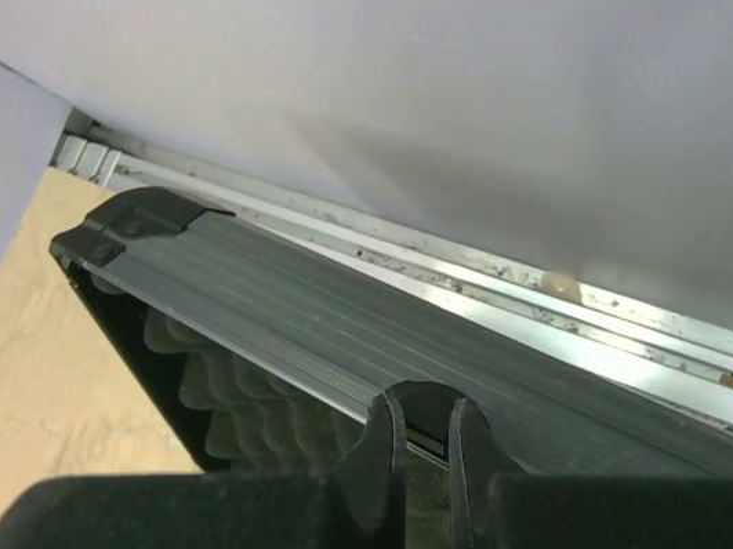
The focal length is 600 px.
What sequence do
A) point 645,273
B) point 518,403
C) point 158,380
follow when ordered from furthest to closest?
point 645,273 > point 158,380 > point 518,403

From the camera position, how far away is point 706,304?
0.323m

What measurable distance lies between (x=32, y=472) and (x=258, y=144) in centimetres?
32.6

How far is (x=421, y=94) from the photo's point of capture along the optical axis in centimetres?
22.4

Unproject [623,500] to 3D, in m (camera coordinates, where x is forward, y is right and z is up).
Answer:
(0.031, 0.014, -0.012)

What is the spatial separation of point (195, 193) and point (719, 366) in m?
0.428

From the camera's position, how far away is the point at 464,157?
0.886 ft

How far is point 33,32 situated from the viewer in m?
0.385

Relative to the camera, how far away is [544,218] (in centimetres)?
30.5

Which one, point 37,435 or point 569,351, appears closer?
point 569,351

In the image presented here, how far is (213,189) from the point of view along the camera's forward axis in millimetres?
531

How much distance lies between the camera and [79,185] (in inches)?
22.15

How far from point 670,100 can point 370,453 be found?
0.419 ft

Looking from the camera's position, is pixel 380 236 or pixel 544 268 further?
pixel 380 236

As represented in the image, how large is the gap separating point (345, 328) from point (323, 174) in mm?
253

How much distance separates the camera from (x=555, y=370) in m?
0.161

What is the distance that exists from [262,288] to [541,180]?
0.134m

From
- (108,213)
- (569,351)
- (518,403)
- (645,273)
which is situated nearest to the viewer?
(518,403)

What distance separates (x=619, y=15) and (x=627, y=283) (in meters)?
0.249

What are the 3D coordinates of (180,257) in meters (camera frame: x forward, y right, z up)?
(0.202, -0.059, 0.006)

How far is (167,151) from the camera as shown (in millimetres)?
572

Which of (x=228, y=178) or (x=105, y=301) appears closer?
(x=105, y=301)

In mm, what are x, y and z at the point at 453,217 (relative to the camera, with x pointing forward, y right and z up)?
(379, 56, 37)
